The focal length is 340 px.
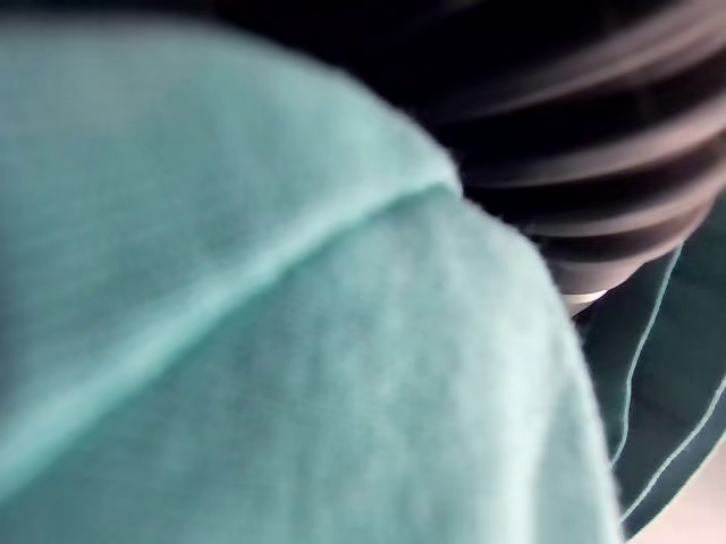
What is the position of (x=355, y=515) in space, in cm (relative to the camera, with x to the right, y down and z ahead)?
(-0.2, 3.4, 5.0)

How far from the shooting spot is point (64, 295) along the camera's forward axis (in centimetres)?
4.5

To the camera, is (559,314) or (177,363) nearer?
(177,363)

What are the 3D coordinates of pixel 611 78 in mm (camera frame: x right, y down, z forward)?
(46, -39, 65)

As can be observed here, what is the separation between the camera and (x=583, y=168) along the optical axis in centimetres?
7.7

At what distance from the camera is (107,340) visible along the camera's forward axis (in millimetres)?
46

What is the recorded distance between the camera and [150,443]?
0.047m

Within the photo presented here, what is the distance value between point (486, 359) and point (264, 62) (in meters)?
0.068

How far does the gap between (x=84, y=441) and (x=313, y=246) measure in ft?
0.138

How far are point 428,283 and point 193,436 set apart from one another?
46 millimetres

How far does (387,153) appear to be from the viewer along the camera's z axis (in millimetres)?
71

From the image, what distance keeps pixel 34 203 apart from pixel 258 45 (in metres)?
0.045

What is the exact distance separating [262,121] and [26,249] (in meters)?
0.039

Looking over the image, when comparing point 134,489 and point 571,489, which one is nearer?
point 134,489

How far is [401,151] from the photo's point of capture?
73mm

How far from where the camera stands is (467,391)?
0.203ft

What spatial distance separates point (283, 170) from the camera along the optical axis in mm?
60

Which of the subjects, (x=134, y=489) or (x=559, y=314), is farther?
(x=559, y=314)

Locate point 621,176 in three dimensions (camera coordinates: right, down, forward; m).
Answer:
(0.060, -0.026, 0.082)

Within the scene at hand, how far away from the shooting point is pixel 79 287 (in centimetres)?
4.6

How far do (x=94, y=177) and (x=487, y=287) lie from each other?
7.0cm
